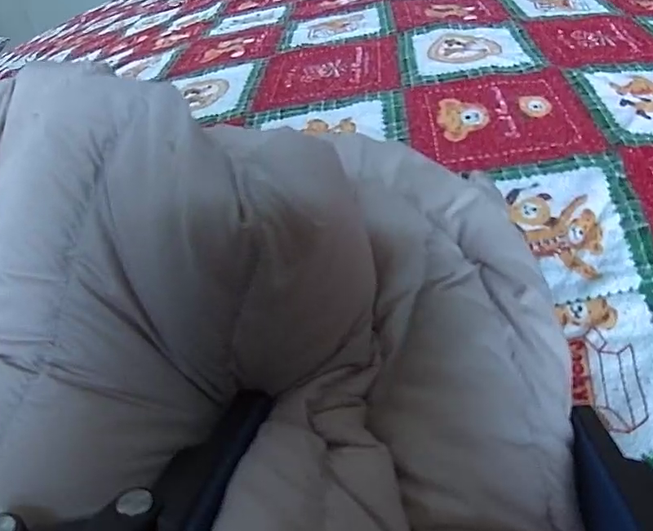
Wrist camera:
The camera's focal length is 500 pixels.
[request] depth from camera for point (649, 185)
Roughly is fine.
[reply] 7 in
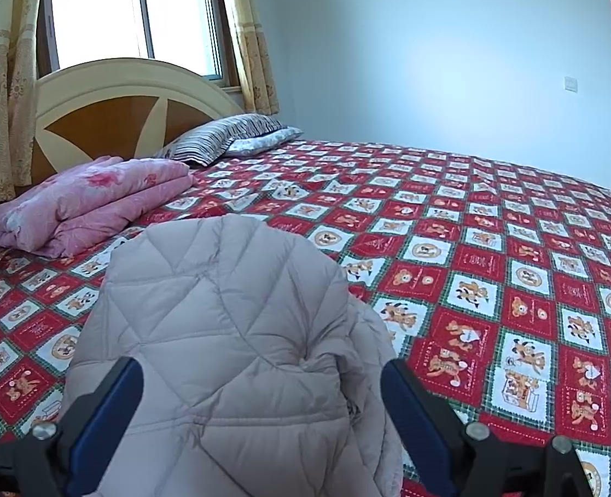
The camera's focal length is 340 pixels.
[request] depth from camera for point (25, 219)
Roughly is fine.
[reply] 22 in
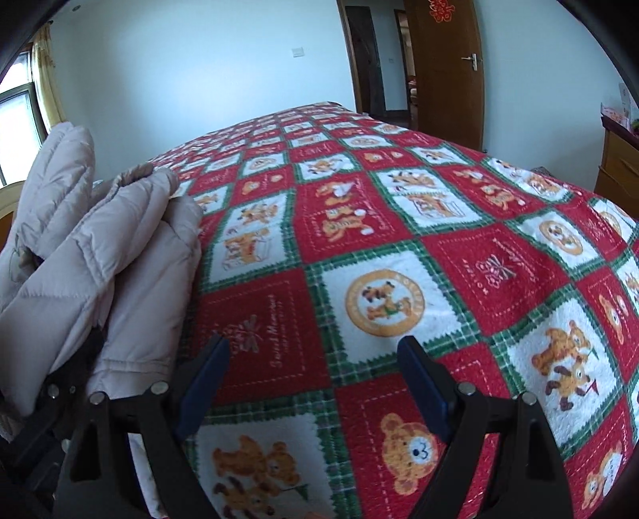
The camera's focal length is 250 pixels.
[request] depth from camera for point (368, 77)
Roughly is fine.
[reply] 111 in
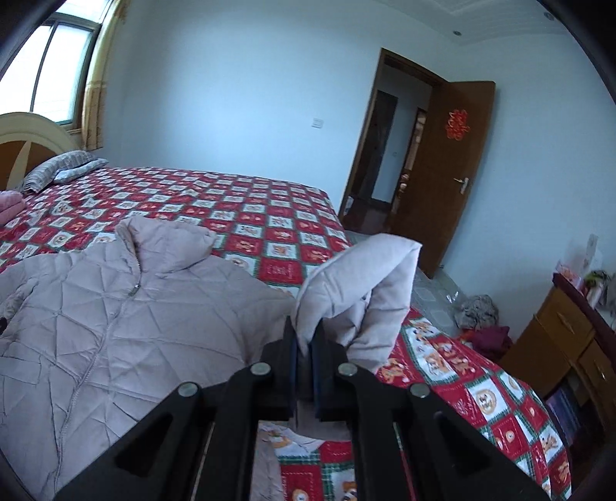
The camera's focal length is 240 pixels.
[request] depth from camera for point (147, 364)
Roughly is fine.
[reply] 8 in
